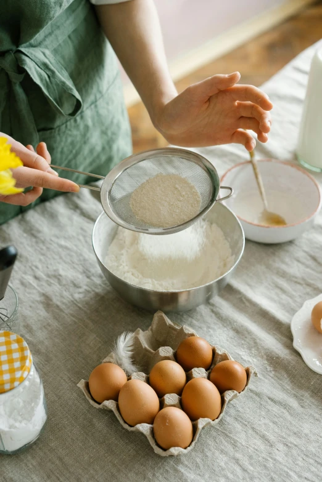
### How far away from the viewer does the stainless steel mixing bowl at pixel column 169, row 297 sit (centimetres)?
86.3

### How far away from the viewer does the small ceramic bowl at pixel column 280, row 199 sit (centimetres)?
104.6

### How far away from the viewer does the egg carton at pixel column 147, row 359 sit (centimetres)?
85.3

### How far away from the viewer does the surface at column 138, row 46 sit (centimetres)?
102.8

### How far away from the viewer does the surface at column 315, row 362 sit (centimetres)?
86.3

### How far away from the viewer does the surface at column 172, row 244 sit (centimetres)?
93.8

